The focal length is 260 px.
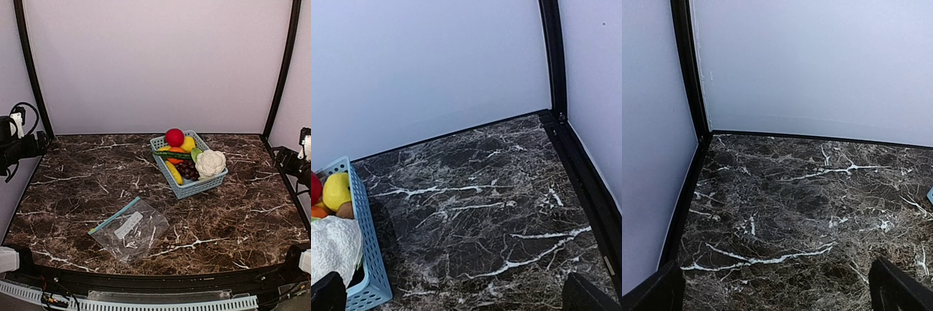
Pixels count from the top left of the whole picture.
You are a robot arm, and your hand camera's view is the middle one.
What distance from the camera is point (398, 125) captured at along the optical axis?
1.894 ft

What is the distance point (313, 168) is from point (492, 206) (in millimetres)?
533

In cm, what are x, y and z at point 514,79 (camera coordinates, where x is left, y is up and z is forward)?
(-10.4, 16.2, 52.7)

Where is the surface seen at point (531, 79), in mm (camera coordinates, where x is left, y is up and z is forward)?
(-141, 164, 530)

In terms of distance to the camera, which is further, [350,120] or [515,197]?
[350,120]

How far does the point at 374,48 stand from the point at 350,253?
38.5cm

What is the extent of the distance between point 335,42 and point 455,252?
453 mm

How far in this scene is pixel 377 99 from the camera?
20.86 inches

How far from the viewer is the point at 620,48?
0.851ft

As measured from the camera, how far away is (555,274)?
0.956 ft

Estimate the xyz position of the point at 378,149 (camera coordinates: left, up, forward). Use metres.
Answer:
(0.220, 0.015, 0.616)

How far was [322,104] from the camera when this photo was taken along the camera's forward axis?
0.520 metres

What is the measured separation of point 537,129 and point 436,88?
0.742 ft

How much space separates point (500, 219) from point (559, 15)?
1.241ft

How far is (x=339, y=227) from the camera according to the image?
0.274 meters

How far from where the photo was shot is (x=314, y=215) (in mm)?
392

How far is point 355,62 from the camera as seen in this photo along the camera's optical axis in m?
0.470

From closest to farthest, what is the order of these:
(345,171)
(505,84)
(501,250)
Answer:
1. (501,250)
2. (345,171)
3. (505,84)

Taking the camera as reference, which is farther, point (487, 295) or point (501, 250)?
point (501, 250)

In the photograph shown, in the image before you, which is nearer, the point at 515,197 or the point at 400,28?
the point at 515,197

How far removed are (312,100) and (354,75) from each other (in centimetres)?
12.8

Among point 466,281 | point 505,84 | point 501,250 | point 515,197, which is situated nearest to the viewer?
point 466,281

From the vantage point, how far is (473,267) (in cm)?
32.9
